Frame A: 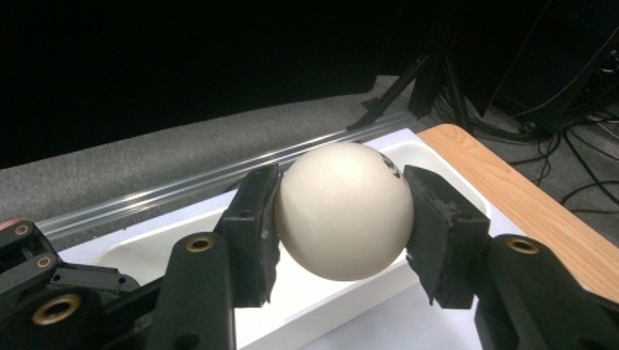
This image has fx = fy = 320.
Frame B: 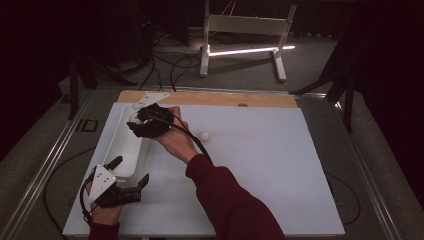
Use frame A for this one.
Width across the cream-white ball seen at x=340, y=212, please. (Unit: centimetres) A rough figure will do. 4 centimeters
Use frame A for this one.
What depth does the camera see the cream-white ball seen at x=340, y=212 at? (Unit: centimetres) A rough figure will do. 8 centimeters
